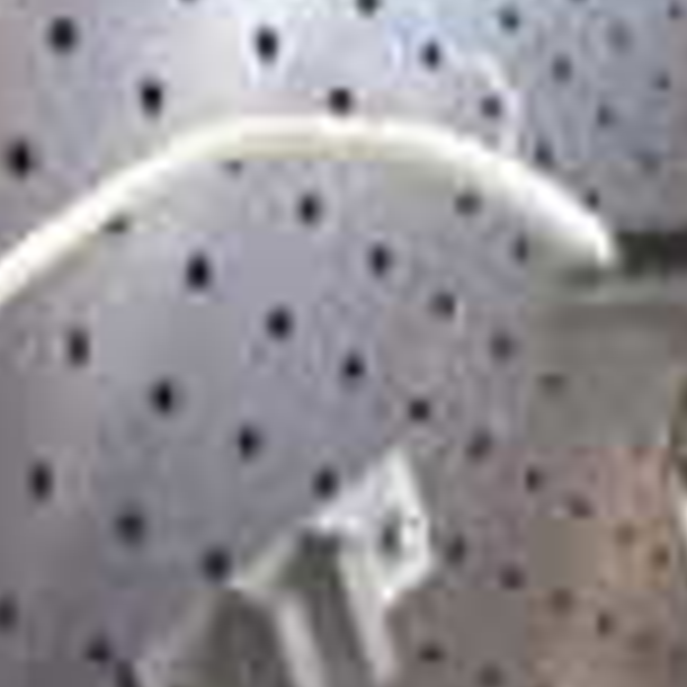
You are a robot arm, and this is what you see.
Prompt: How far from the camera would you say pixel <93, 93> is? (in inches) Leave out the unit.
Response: 8.6

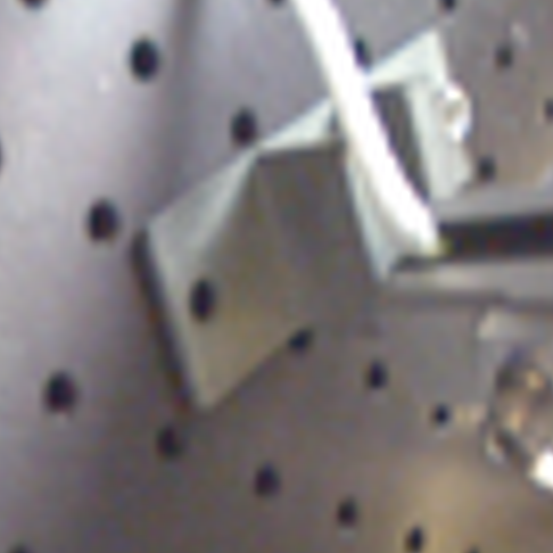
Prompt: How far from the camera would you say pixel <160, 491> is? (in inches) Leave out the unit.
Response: 6.6

